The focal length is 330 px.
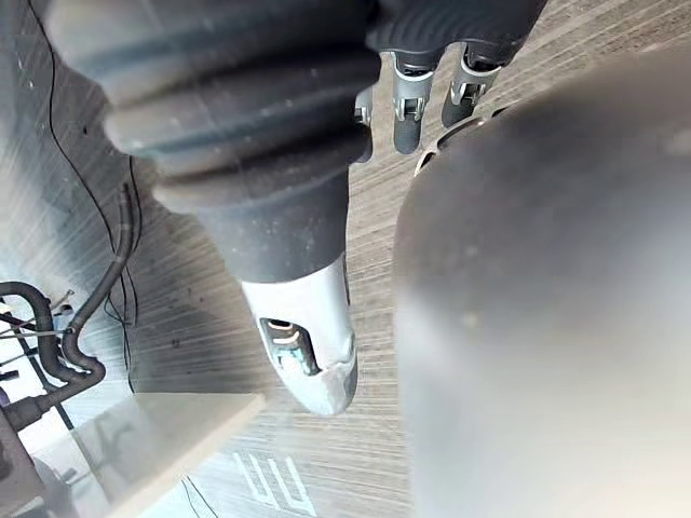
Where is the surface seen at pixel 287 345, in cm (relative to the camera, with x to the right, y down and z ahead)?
(-1.1, 1.6, 6.9)

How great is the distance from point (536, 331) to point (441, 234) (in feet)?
0.189

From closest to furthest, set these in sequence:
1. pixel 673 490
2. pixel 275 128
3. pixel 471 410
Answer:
pixel 275 128 < pixel 673 490 < pixel 471 410

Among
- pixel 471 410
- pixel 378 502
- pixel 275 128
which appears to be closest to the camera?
pixel 275 128

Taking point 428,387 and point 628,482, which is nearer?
point 628,482

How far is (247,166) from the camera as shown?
47 millimetres

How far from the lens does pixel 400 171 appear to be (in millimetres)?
649

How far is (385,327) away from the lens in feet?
2.502

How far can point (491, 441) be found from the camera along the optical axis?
10.9 cm

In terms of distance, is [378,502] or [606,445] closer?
[606,445]

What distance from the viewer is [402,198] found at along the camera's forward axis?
0.661 meters

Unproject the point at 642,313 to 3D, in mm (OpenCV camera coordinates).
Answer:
(83, 12, 89)

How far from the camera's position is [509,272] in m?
0.114

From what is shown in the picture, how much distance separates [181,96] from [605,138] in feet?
0.459

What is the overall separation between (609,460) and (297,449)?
112.1 centimetres

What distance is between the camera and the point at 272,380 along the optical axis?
1.037 meters

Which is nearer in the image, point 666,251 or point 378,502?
point 666,251

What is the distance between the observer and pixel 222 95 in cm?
4.2

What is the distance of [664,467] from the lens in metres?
0.081

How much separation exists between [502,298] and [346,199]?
0.259 feet

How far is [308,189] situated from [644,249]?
0.327 ft

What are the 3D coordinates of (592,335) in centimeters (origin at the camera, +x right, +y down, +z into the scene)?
(7.4, 1.9, 9.5)

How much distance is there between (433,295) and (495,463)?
6.1 centimetres
